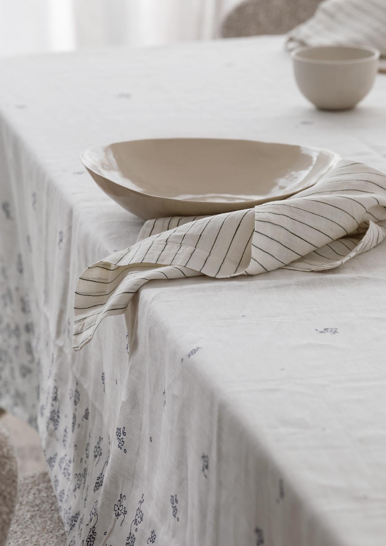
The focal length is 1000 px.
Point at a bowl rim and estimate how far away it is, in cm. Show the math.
Pixel: (197, 202)
Opposite edges: (81, 162), (333, 167)
Size in the image = sqrt((333 - 81)^2 + (167 - 162)^2) = 252 px
Real size: about 25.2 cm
Distance from the camera = focal length * real size / size in the image = 1000 * 25.2 / 252 = 100.0 cm
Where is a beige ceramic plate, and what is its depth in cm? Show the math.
Pixel: (203, 173)
Opposite edges: (91, 175), (336, 160)
Size in the image = sqrt((336 - 91)^2 + (175 - 160)^2) = 245 px
Real size: about 25.4 cm
Distance from the camera = focal length * real size / size in the image = 1000 * 25.4 / 245 = 103.7 cm
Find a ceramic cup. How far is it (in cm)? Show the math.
Pixel: (335, 74)
Opposite edges: (294, 75), (375, 73)
Size in the image = sqrt((375 - 294)^2 + (75 - 73)^2) = 81 px
Real size: about 10.6 cm
Distance from the camera = focal length * real size / size in the image = 1000 * 10.6 / 81 = 130.9 cm
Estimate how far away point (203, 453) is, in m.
0.773
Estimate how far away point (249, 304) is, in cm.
83.6
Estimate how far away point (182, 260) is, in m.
0.875
